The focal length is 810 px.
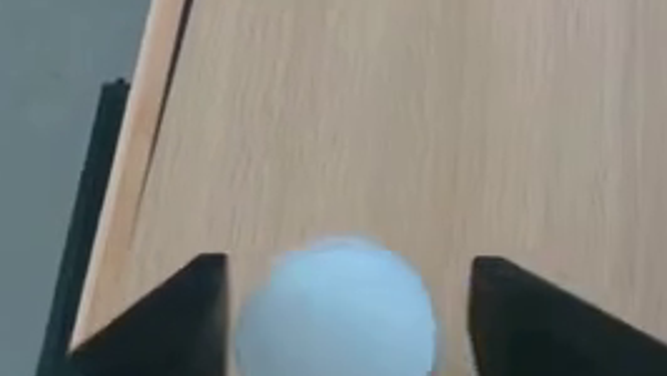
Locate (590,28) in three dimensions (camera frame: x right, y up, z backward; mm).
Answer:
(59, 37, -189)

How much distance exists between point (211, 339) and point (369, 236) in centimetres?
8.9

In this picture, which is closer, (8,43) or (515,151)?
(515,151)

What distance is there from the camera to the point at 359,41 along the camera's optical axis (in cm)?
19.3

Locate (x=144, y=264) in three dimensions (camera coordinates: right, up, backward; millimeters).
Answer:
(-41, -17, -175)

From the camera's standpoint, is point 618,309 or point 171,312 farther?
point 618,309

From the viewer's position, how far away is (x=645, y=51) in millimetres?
185

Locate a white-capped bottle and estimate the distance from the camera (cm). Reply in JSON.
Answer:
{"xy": [332, 347], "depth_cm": 10.1}

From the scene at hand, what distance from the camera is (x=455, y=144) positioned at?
18.0 centimetres

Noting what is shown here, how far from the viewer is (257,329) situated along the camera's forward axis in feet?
0.33

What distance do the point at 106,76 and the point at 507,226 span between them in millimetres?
1276

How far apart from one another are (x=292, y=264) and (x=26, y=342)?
1199 mm

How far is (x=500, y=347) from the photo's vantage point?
95mm

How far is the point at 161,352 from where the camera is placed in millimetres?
75

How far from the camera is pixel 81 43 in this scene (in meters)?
1.39

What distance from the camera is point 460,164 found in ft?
0.58

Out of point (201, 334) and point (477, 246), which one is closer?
point (201, 334)
